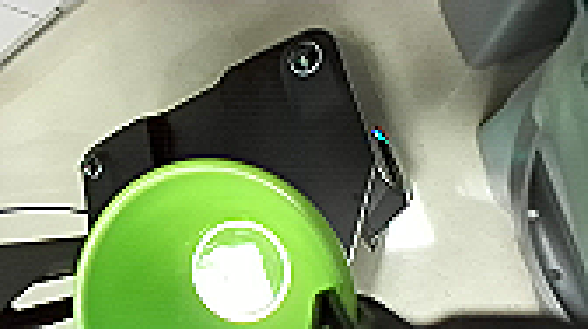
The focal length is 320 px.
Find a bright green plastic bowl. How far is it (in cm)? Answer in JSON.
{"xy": [211, 253], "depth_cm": 17.1}
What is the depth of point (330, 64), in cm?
47.8
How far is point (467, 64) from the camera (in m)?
0.642
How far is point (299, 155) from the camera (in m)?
0.490
